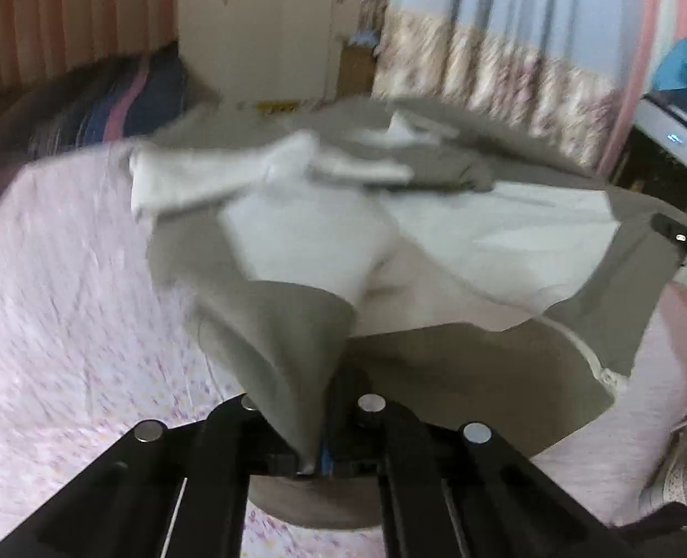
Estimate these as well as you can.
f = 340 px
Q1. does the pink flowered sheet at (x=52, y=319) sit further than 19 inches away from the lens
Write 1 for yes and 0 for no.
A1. 0

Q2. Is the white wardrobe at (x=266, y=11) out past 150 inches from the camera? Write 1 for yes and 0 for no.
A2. 0

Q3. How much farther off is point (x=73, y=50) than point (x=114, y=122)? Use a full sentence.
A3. The depth gap between point (x=114, y=122) and the farther point (x=73, y=50) is 29.5 inches.

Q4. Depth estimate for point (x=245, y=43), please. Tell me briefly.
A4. Point (x=245, y=43) is at a depth of 80.8 inches.

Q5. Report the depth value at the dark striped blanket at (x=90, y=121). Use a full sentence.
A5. From the look of it, the dark striped blanket at (x=90, y=121) is 38.3 inches from the camera.

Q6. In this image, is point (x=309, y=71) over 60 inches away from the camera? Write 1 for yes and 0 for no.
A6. 1

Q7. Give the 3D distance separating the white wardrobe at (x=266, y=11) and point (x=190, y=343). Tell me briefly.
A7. The white wardrobe at (x=266, y=11) and point (x=190, y=343) are 105.8 inches apart.

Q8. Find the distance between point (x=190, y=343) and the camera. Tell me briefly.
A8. Point (x=190, y=343) has a depth from the camera of 9.5 inches.

